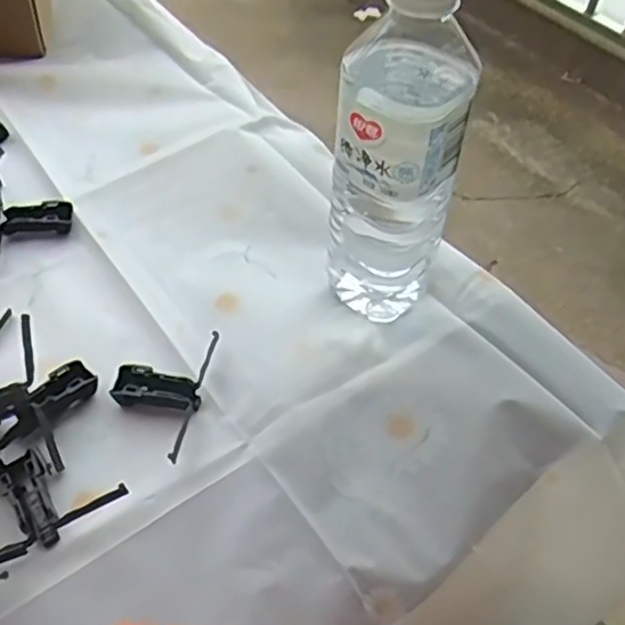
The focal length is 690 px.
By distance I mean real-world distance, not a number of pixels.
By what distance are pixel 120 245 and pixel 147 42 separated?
10.70 inches

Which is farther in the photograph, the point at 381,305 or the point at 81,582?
the point at 381,305

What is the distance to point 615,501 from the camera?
14.61 inches

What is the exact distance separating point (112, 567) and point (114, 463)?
0.182ft

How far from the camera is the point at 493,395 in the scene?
0.40m

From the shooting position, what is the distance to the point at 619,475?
377 millimetres

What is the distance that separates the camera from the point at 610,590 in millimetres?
367

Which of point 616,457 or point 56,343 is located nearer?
point 616,457

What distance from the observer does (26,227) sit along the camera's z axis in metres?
0.47

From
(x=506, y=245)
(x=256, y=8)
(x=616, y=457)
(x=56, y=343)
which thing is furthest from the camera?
(x=256, y=8)

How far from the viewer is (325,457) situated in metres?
0.37

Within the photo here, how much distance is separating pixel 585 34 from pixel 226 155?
153.7 cm

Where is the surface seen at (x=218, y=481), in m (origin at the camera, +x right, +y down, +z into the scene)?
(-0.049, 0.088, 0.359)

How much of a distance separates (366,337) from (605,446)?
14.7 cm

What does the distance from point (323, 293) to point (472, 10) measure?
1.84 m

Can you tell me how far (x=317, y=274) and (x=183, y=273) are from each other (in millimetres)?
89

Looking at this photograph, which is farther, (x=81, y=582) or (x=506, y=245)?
(x=506, y=245)

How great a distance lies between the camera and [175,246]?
0.48 metres

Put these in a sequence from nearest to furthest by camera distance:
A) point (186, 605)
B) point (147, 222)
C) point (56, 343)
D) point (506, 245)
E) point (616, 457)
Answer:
1. point (186, 605)
2. point (616, 457)
3. point (56, 343)
4. point (147, 222)
5. point (506, 245)

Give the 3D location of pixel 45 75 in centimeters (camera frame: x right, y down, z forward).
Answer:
(-23.1, -20.4, 59.3)

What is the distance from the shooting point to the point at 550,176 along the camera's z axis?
1.51m

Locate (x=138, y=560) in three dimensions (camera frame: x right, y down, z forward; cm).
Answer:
(-8.3, 11.9, 33.1)

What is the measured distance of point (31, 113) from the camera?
0.56m
